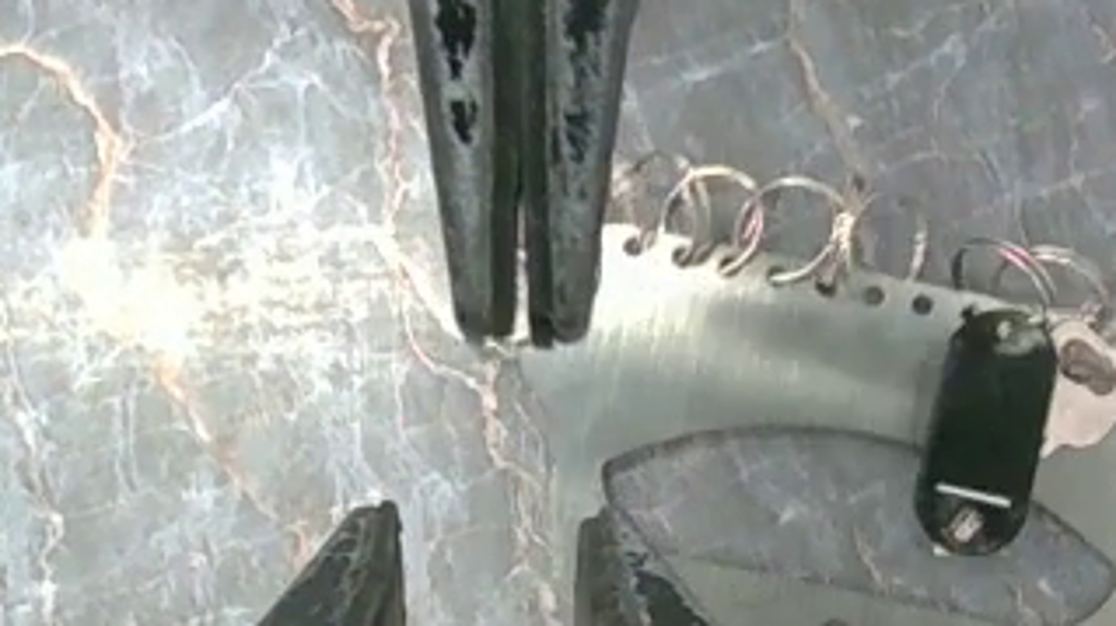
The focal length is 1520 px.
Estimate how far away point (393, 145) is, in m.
0.329
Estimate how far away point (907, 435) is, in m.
0.308
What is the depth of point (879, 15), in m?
0.327
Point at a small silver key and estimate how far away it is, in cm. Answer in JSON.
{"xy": [1093, 361], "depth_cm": 30.8}
